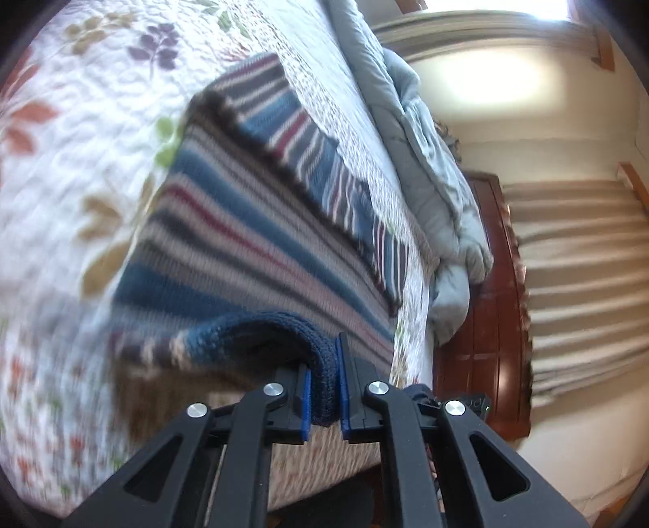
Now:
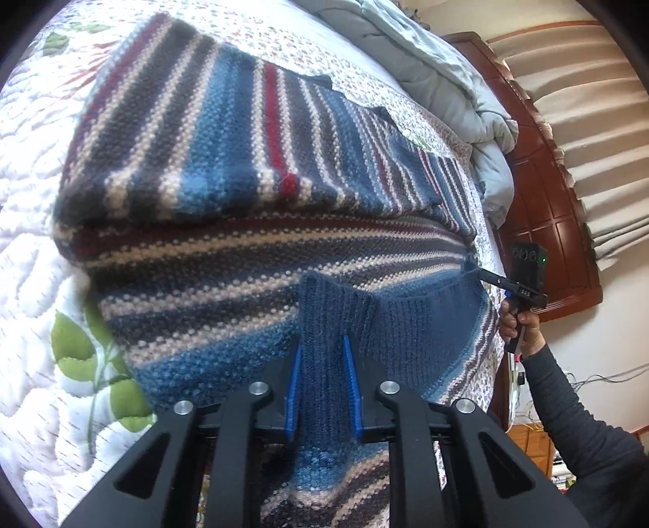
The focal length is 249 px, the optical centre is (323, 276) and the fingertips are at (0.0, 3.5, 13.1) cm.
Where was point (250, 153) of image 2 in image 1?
[271, 135]
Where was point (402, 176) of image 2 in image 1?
[348, 210]
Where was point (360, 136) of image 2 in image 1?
[331, 173]
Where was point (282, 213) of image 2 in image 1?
[269, 165]
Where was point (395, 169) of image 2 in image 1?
[344, 203]
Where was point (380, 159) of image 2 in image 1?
[336, 191]
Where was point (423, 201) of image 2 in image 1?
[354, 233]
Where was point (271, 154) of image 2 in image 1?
[279, 143]
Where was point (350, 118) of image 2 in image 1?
[332, 163]
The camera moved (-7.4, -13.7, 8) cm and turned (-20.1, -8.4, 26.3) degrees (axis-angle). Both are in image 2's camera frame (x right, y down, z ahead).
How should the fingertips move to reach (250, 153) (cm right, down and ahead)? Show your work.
In image 1: (271, 135)
Lens distortion: too large to triangulate
Depth by eye ≈ 11.6 cm
Right of the camera ≈ -3.9 cm
Down from the camera ≈ -6.5 cm
From the fingertips = (right, down, depth) - fingertips = (-3.9, -6.5, 11.6) - (0.0, 3.5, 13.1) = (-3.9, -10.0, -1.5) cm
Would closing now pinch that exact spot? no
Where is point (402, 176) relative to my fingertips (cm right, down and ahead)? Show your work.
In image 1: (348, 210)
Lens distortion: too large to triangulate
Depth by eye ≈ 23.6 cm
Right of the camera ≈ 8.2 cm
Down from the camera ≈ -10.5 cm
From the fingertips = (right, down, depth) - fingertips = (8.2, -10.5, 23.6) - (0.0, 3.5, 13.1) = (8.2, -14.0, 10.5) cm
Would closing now pinch that exact spot? no
